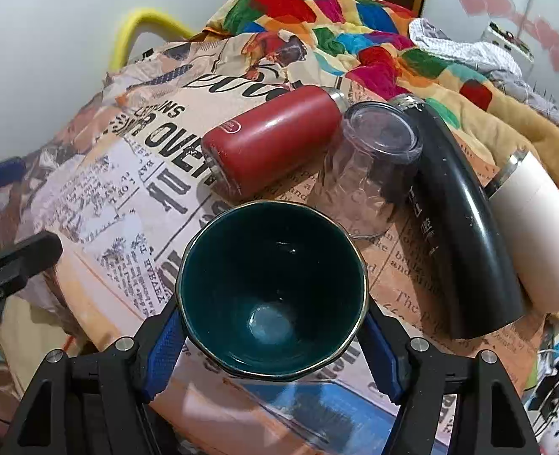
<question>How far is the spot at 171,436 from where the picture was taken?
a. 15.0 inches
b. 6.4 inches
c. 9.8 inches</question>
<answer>c. 9.8 inches</answer>
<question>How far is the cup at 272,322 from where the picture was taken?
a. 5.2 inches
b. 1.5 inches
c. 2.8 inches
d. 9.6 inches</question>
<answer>a. 5.2 inches</answer>
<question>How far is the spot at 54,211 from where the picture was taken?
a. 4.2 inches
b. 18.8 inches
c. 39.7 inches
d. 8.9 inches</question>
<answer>d. 8.9 inches</answer>
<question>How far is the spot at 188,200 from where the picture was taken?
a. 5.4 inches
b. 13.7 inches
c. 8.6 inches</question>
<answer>c. 8.6 inches</answer>
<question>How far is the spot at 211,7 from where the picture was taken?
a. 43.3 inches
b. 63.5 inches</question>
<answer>a. 43.3 inches</answer>
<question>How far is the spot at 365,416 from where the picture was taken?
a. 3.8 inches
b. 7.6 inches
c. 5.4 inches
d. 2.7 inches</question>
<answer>c. 5.4 inches</answer>
